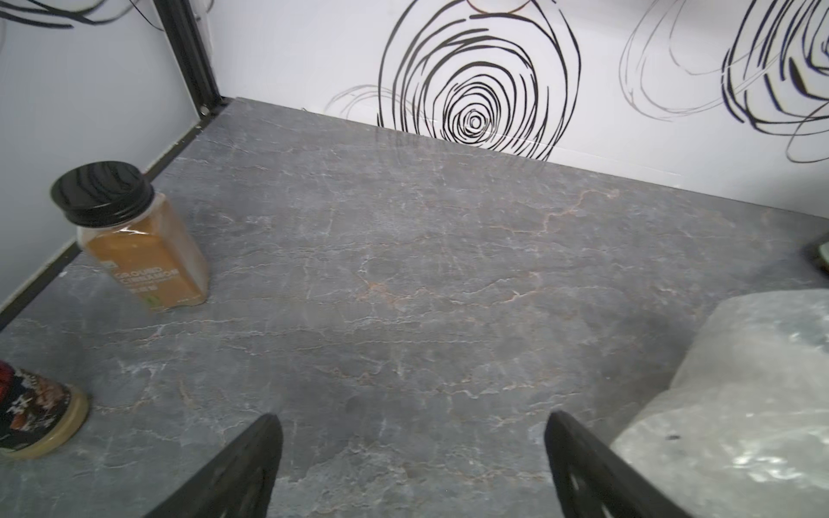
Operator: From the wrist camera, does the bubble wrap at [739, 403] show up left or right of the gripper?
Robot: Right
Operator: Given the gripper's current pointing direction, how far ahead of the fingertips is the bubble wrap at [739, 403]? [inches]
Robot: 2.3 in
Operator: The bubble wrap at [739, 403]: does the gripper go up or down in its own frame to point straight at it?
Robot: Down
